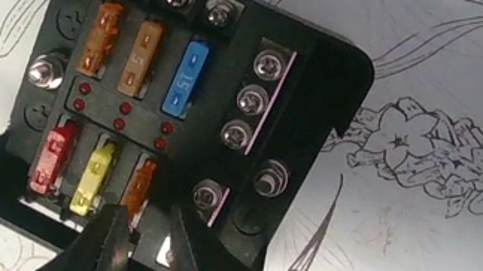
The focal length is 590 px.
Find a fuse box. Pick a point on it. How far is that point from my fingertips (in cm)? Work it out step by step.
Where the fingertips would meet: at (134, 218), depth ≈ 14.9 cm
Fuse box: at (173, 91), depth ≈ 14.9 cm
Ahead = object depth - fingertip depth = 14.9 - 14.9 = 0.0 cm
Right of the fingertips ≈ 1.0 cm
Down from the fingertips ≈ -3.2 cm
Distance = sqrt(ahead^2 + right^2 + down^2) = sqrt(0.0^2 + 1.0^2 + (-3.2)^2) = 3.4 cm
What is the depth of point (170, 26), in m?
0.15
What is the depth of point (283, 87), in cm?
14.6
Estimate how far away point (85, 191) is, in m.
0.16
